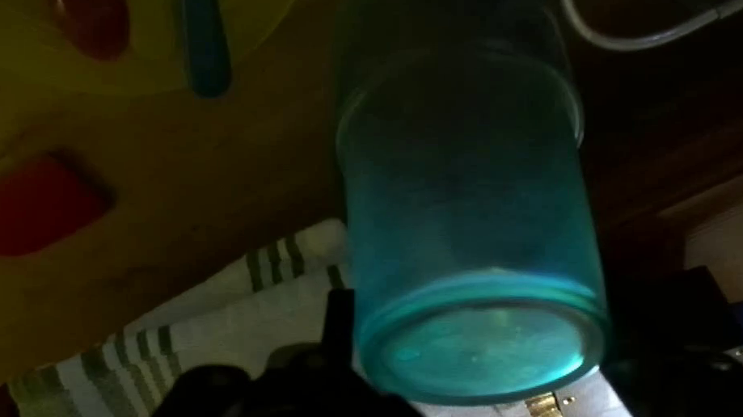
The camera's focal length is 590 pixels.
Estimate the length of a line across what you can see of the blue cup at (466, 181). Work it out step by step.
Actual span ≈ 6.5 cm
Opposite edges: (344, 193), (581, 171)
Span in pixels = √((581 - 344)² + (193 - 171)²) = 238 px
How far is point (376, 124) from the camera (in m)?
0.17
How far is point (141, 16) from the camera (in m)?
0.29
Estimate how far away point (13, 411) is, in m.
0.35
